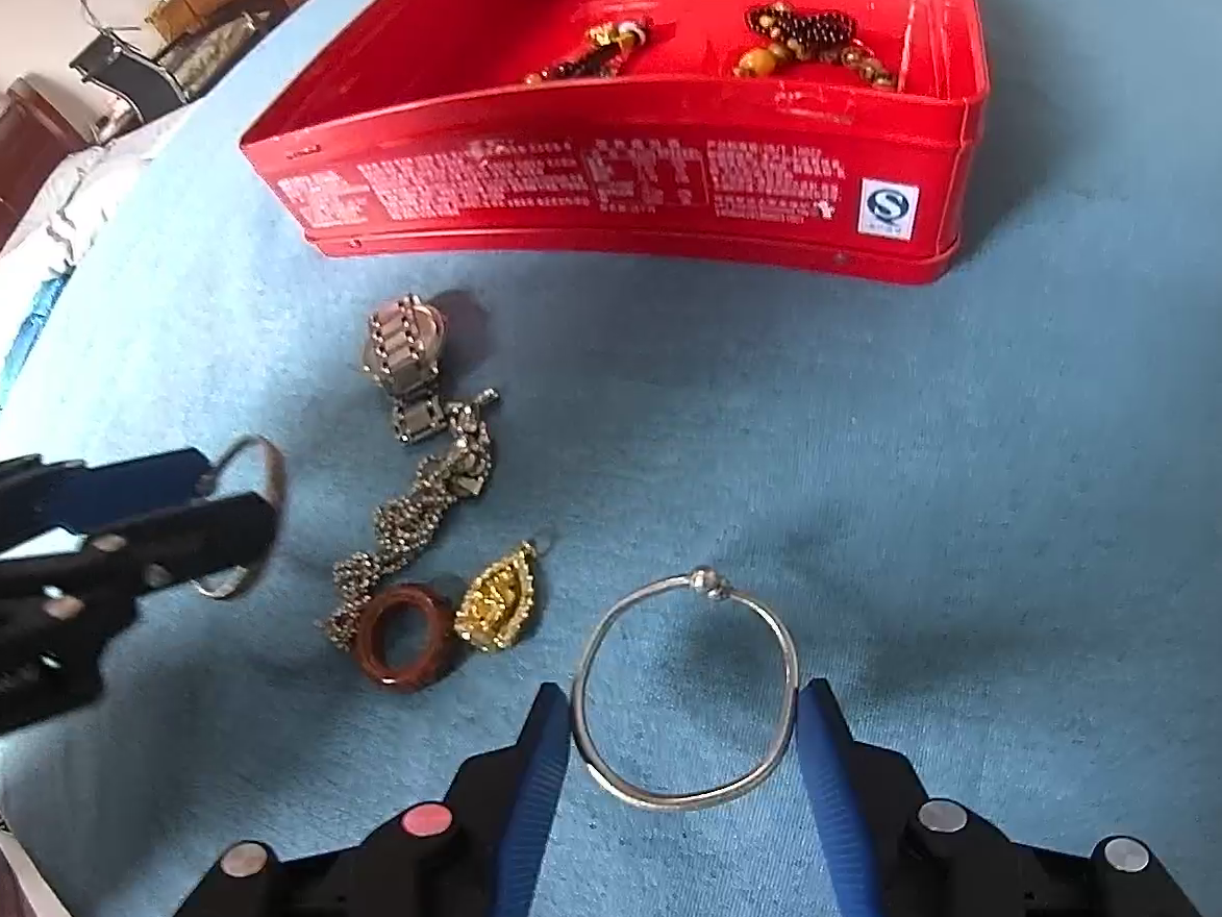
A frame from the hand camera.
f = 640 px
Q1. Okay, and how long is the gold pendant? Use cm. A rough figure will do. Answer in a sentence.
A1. The longest measurement of the gold pendant is around 3 cm.

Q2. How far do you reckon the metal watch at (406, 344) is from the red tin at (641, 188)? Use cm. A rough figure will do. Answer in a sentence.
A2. The red tin lies at a distance from the metal watch of about 8 cm.

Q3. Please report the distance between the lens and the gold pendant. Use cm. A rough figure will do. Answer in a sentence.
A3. Seen from the camera, the gold pendant lies at a depth of 15 cm.

